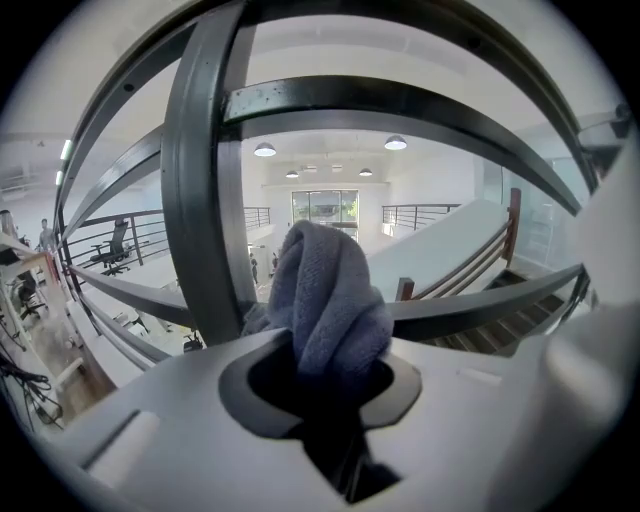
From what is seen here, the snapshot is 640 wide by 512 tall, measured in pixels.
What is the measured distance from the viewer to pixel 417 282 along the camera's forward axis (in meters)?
1.566

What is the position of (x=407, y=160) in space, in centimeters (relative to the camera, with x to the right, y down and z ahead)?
(292.2, -310.4, 404.1)

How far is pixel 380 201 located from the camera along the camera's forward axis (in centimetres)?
650.8

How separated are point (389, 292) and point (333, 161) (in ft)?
19.608

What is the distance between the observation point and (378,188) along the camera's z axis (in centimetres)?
632.2

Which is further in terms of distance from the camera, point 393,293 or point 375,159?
point 375,159

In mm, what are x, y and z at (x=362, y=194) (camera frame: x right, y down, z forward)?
(2039, -2789, 6481)

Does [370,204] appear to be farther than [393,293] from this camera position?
Yes

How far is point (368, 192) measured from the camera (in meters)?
6.436

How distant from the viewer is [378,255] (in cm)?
151.0

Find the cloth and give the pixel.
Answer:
(325, 301)

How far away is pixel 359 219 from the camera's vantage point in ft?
22.400

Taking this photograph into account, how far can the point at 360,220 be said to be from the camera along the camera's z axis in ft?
22.462

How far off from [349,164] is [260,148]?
4.340 m

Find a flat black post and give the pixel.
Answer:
(195, 201)

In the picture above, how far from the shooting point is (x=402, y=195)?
4.801 metres

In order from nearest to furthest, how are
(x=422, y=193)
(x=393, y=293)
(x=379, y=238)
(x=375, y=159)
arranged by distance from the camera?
(x=393, y=293)
(x=422, y=193)
(x=375, y=159)
(x=379, y=238)

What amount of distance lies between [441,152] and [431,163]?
47.1 cm

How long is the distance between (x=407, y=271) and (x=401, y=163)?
4.852m
